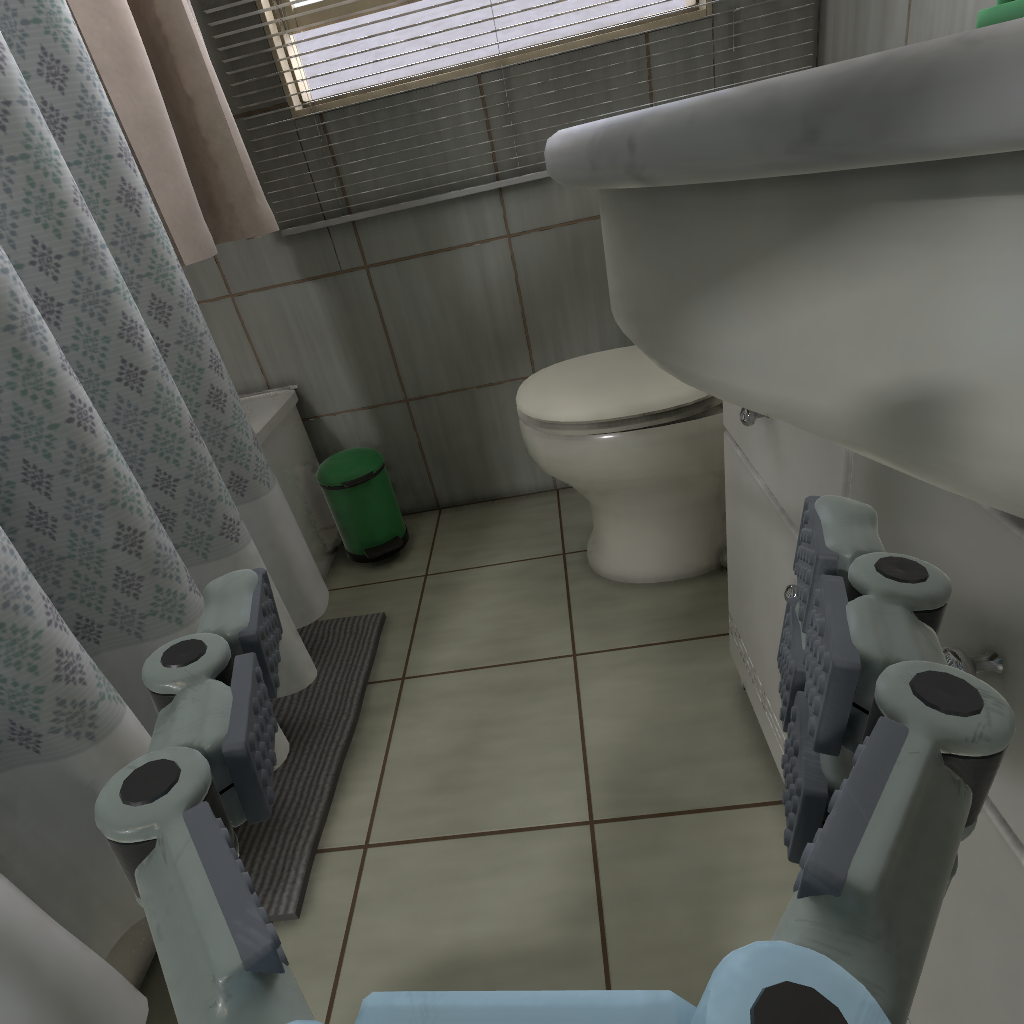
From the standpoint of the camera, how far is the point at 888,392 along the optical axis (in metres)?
0.22

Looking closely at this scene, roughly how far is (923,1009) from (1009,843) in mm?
253

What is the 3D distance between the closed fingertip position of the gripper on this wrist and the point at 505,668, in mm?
1057

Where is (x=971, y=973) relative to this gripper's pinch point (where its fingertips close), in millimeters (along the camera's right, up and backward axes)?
(286, -272, -247)

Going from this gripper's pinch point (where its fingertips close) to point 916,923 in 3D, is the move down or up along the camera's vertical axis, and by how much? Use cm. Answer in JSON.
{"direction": "down", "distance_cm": 2.1}

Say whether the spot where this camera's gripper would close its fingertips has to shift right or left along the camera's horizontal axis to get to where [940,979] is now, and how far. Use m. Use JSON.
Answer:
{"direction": "right", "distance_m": 0.297}

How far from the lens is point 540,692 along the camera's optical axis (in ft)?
3.60

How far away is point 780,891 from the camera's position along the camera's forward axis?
752mm

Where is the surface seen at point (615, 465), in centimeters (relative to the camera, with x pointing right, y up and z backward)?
(18.2, 8.2, -109.4)

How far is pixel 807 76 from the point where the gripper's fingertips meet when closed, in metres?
0.16

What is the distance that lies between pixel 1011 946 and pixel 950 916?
69 millimetres

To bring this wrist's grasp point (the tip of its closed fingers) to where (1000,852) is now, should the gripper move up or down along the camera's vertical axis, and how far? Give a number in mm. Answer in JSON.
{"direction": "down", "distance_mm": 167}

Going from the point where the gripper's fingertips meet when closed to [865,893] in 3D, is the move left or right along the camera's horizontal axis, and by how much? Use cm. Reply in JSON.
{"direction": "right", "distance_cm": 3.0}

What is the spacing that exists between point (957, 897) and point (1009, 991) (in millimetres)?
50

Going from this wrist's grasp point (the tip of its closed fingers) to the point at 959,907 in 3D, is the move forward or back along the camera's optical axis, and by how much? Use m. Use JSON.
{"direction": "forward", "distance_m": 0.248}

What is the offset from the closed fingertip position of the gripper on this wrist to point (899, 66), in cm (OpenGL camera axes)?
(9.1, 12.8, -0.8)

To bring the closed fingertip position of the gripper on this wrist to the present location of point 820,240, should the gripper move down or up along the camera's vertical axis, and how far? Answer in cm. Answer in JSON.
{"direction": "up", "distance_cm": 11.3}

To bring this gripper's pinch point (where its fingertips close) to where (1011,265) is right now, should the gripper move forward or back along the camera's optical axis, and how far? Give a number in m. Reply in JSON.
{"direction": "forward", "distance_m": 0.034}

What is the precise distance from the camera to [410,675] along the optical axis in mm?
1199

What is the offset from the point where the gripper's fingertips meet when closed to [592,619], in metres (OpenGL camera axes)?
(0.156, -0.195, -1.088)
